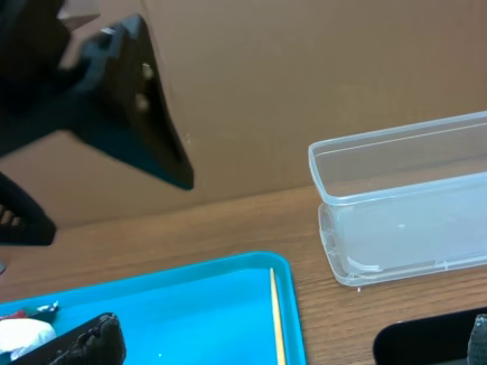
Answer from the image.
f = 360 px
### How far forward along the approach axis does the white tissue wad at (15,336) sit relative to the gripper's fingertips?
roughly 19 centimetres

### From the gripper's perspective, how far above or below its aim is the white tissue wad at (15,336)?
down 20 centimetres

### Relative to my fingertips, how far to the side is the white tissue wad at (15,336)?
left 28 centimetres

